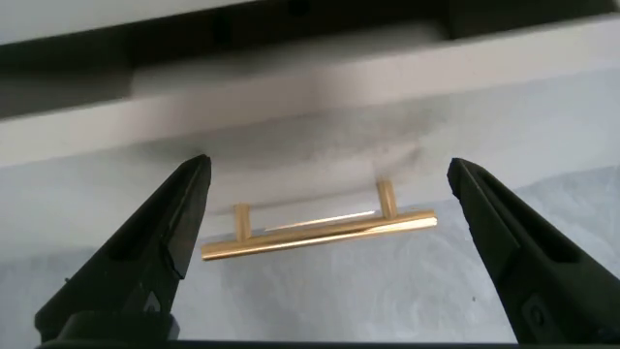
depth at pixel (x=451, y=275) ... 61.2 centimeters.
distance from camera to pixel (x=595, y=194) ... 62.8 centimeters.
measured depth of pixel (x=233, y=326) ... 64.6 centimeters.
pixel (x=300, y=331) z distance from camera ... 62.4 centimeters.
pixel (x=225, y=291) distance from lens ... 66.7 centimeters.
